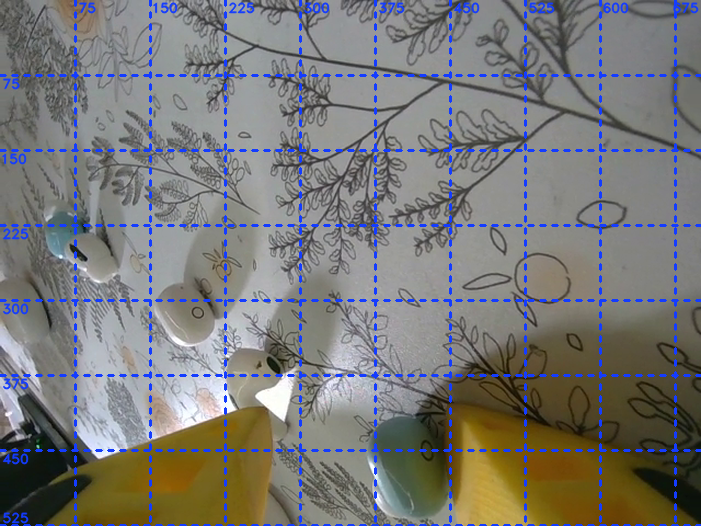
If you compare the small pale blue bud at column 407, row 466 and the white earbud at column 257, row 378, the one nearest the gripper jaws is the small pale blue bud.
